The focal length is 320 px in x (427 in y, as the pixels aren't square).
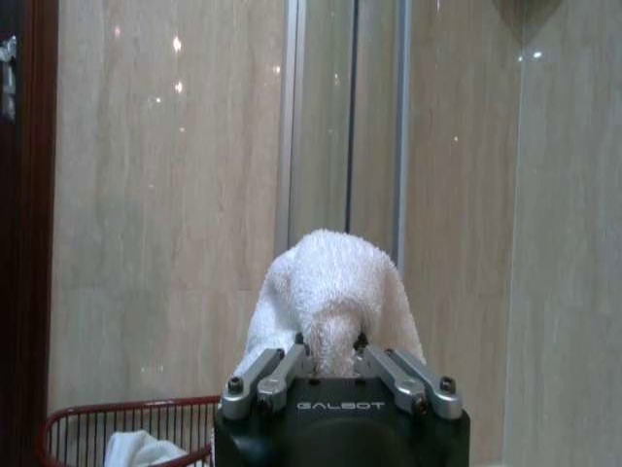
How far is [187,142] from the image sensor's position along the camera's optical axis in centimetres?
76.6

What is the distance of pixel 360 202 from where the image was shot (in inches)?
35.55

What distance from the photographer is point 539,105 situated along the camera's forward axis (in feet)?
3.426

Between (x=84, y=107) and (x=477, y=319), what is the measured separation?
1.201 metres

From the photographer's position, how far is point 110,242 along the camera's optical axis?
714mm

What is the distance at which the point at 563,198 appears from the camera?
3.130 feet

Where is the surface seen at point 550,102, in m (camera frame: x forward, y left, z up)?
(1.010, -0.760, 0.323)

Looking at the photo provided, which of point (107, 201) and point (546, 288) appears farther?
point (546, 288)

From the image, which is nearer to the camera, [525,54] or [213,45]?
[213,45]

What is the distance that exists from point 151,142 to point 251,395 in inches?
29.36

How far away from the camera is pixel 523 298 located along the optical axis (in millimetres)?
1058

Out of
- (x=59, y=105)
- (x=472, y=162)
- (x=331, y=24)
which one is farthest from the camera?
(x=472, y=162)

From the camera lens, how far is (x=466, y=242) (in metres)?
1.040

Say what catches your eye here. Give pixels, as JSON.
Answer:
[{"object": "hamper", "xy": [126, 428]}]

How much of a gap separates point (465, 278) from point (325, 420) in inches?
41.23

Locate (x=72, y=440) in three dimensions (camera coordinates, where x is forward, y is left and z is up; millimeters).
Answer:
(675, 526, -332)

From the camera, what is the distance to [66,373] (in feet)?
2.249

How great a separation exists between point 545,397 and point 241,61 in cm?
116.6
